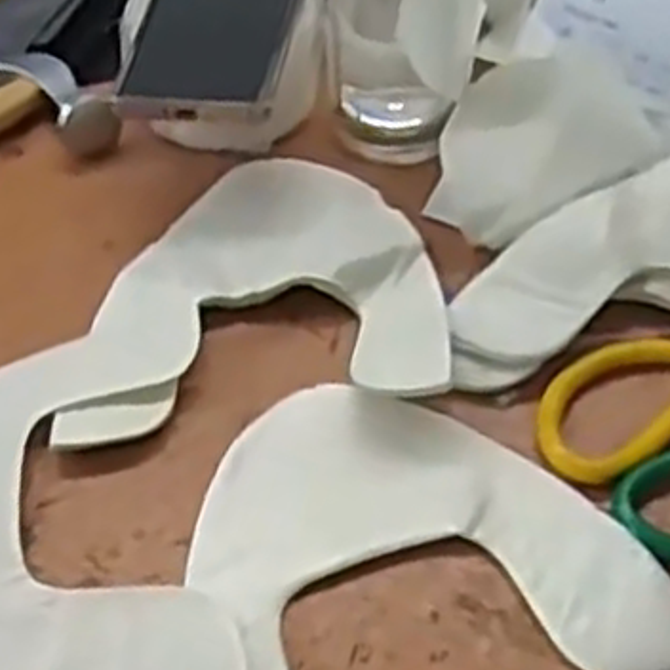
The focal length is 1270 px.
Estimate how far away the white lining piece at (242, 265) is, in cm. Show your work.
Edge pixels: (53, 416), (450, 353)
Actual size ≈ 17.9 cm
Size in pixels = √((450 − 53)² + (416 − 353)²) = 402 px
Distance = focal length × actual size ÷ size in pixels = 1270 × 17.9 ÷ 402 = 56.5 cm
